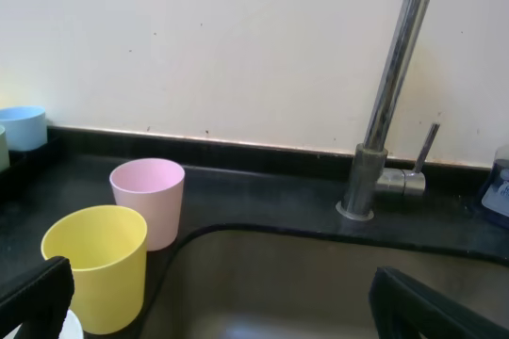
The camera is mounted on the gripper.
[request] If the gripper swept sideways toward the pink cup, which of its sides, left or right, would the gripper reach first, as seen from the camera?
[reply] right
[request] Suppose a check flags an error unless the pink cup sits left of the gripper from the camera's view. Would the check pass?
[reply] yes
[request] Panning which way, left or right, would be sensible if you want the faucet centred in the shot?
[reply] right
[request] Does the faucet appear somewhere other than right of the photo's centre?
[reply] no
